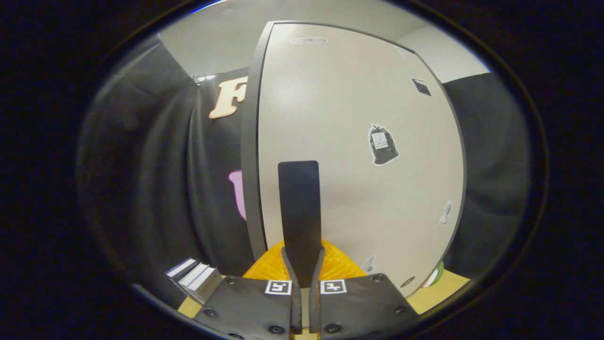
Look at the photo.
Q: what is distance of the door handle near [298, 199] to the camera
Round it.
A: 4 inches.
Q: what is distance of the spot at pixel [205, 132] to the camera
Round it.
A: 25 inches.
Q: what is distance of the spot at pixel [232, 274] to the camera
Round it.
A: 23 inches.
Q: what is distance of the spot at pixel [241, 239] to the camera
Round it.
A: 25 inches.
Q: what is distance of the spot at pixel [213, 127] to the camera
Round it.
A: 25 inches.
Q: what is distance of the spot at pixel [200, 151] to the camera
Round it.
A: 25 inches.
